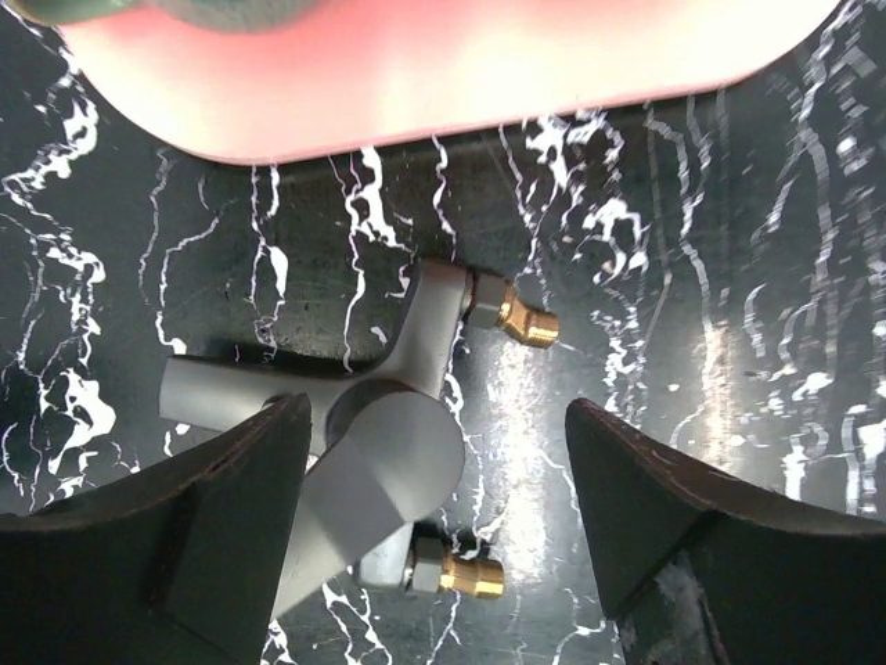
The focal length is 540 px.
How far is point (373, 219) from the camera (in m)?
0.288
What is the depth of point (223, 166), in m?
0.284
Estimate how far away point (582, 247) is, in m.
0.293
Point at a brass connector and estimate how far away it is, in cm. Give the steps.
Position in the image: (478, 578)
Edge pixels: (442, 571), (503, 582)
Size in the image = √((503 − 442)² + (582 − 571)²) = 62 px
Physical size ≈ 3.2 cm
Distance from the camera = focal length × physical size / size in the image = 540 × 3.2 / 62 = 27.9 cm
